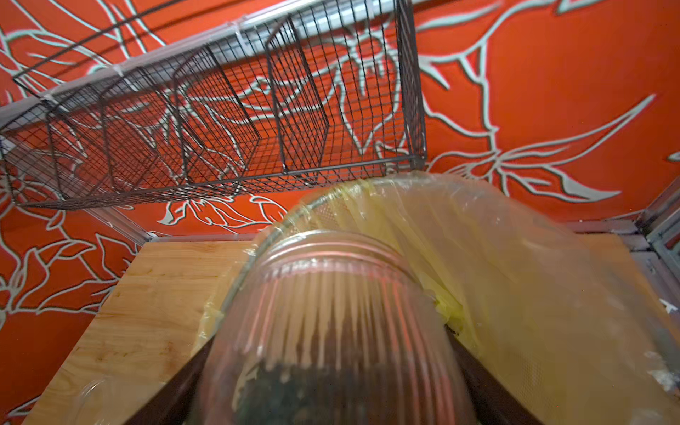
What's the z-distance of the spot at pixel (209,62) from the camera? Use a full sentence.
Looking through the camera, the spot at pixel (209,62) is about 29.4 centimeters away.

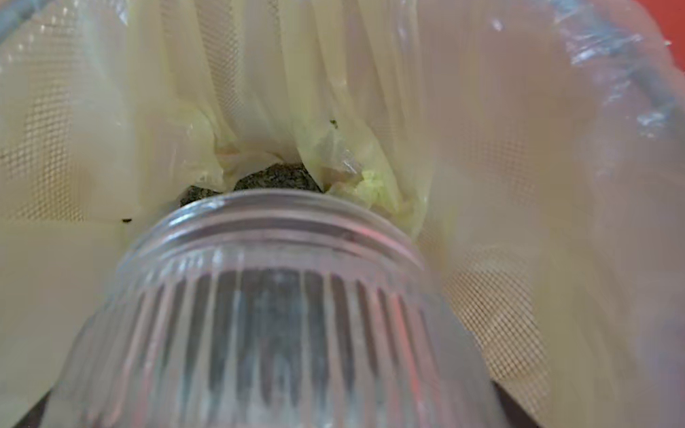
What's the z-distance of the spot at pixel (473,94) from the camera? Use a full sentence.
Looking through the camera, the spot at pixel (473,94) is about 18.3 centimeters away.

